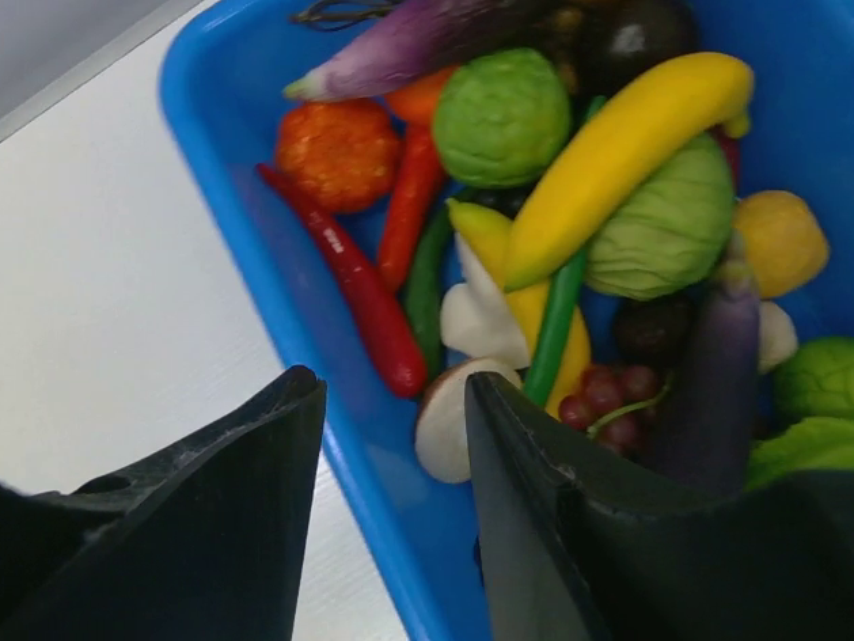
How wide is the bumpy green fruit seen at (504, 105), so I know how far to open the claw? Answer: about 6.8 cm
What is the direct line distance between the green cabbage seen at (659, 241) and the bumpy green fruit seen at (504, 105)? Answer: about 10.0 cm
Where along the depth axis is the green cabbage seen at (659, 241), counting from the camera? Answer: about 28.3 cm
